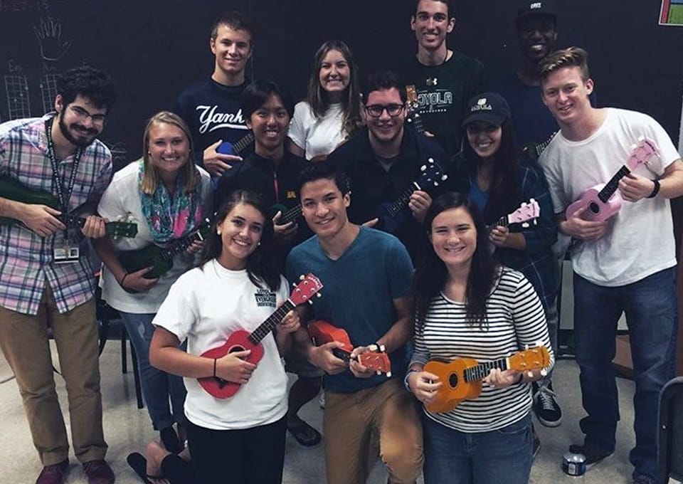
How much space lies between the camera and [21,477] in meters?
2.64

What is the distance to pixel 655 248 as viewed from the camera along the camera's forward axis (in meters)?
2.34

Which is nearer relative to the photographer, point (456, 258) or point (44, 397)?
point (456, 258)

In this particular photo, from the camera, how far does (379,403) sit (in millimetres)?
2184

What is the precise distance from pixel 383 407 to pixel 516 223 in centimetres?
83

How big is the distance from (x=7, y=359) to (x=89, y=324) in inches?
14.1

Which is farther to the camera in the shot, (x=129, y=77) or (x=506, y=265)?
(x=129, y=77)

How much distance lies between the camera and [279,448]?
6.99 ft

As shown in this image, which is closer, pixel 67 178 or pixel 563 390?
pixel 67 178

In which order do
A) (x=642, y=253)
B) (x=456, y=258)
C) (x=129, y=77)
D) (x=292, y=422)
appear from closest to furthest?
(x=456, y=258) → (x=642, y=253) → (x=292, y=422) → (x=129, y=77)

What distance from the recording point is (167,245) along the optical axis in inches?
97.9

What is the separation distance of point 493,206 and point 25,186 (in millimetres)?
1733

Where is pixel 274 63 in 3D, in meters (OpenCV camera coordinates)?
(-0.38, -1.01, 3.55)

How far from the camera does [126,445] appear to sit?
2.88 metres

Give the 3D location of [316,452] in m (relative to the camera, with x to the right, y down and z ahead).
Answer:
(-0.11, 0.95, 2.82)

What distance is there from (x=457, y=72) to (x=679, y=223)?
1406 mm

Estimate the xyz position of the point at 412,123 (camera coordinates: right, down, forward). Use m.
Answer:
(0.31, -0.53, 2.79)

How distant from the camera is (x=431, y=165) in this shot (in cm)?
243

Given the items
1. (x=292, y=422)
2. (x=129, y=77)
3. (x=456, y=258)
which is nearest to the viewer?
(x=456, y=258)

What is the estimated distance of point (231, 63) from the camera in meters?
2.83

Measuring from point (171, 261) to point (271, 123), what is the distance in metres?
0.69

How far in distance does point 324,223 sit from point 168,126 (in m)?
0.76

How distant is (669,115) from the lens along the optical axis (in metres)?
3.38
